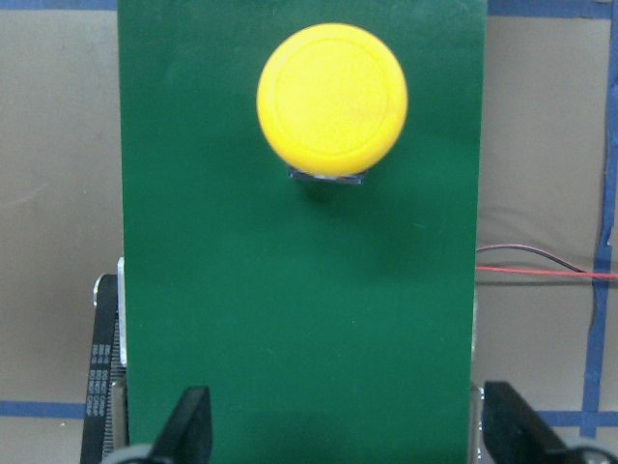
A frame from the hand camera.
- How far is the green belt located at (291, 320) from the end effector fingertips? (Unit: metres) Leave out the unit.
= 0.042
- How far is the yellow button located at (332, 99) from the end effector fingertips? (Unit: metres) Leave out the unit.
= 0.101
